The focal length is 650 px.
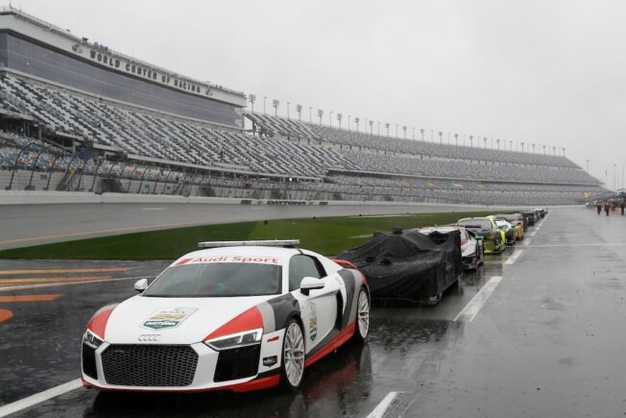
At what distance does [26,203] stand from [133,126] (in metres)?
39.6

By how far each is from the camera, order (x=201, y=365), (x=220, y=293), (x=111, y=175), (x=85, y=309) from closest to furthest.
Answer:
(x=201, y=365) < (x=220, y=293) < (x=85, y=309) < (x=111, y=175)

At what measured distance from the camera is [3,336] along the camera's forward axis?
8654mm

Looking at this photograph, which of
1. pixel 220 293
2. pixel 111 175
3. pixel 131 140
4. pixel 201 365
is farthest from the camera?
pixel 131 140

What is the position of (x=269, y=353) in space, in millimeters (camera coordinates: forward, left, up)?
(5585, 377, -1247)

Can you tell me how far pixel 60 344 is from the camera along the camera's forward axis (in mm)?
8176

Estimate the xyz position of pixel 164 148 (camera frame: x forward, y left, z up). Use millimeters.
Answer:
(72136, 16440, 6702)

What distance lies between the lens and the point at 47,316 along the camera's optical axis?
1020 cm

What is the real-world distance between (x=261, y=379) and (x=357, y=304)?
2.79 meters

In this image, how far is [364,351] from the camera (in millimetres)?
7709

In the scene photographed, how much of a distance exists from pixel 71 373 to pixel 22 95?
59219 mm

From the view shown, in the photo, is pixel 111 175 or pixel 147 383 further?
pixel 111 175

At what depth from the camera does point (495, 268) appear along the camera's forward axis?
56.7 feet

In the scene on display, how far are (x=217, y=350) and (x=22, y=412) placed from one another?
5.72 feet

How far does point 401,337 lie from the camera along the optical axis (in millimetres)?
8418

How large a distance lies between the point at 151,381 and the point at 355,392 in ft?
6.11

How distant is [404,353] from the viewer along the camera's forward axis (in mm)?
7525

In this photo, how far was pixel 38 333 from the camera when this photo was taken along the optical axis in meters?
8.83

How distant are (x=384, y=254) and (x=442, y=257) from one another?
42.4 inches

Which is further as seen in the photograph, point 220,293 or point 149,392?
point 220,293

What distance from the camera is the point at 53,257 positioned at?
69.5 feet

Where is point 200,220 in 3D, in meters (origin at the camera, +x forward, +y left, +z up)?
(43.17, 7.50, -0.77)

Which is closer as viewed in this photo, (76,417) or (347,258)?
(76,417)
